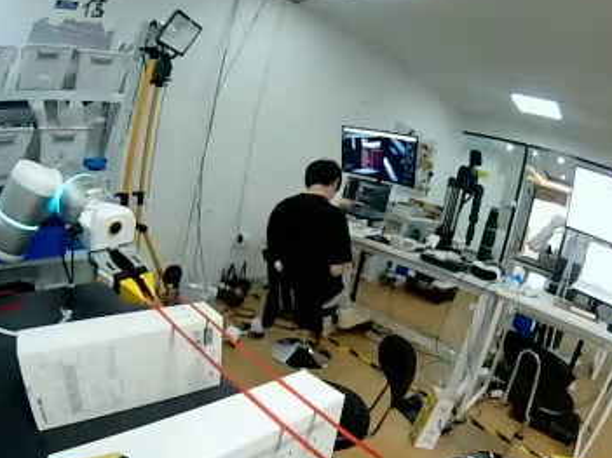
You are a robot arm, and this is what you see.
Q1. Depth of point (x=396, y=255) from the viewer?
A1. 1.91 m

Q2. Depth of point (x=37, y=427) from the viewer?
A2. 0.31 m

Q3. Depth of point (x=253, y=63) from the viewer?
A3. 2.82 m

